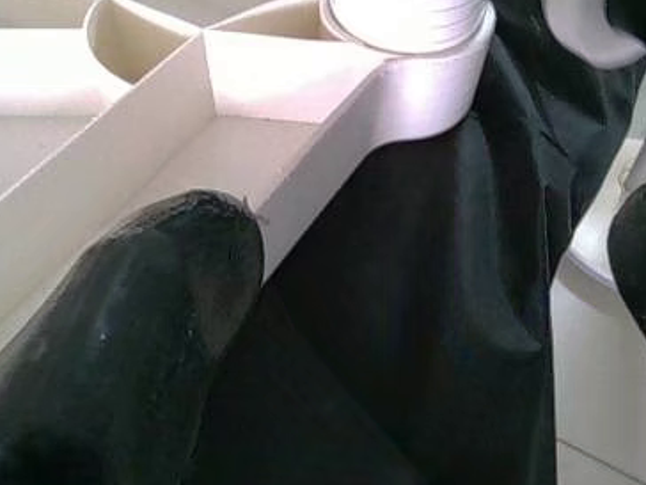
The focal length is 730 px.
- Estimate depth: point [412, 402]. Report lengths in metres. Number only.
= 0.194
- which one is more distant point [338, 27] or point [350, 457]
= point [338, 27]
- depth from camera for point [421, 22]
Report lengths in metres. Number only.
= 0.193
